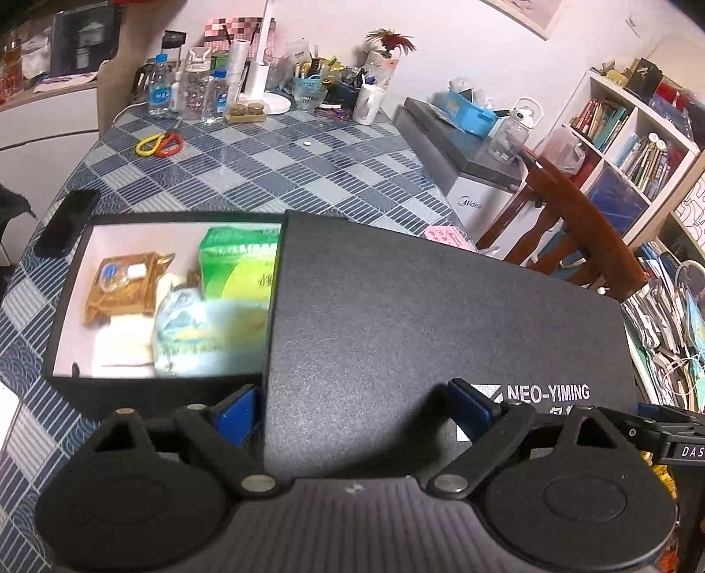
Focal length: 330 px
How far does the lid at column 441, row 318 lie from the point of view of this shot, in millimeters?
Approx. 160 mm
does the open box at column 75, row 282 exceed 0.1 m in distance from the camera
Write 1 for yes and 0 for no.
1
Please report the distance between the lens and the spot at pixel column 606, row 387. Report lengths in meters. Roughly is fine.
Approx. 0.19 m
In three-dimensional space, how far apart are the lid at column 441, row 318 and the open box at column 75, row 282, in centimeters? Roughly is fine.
Approx. 33 cm
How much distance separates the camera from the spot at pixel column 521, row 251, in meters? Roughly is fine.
Approx. 0.83 m
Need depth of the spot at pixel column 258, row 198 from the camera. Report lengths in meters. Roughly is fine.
Approx. 0.55 m
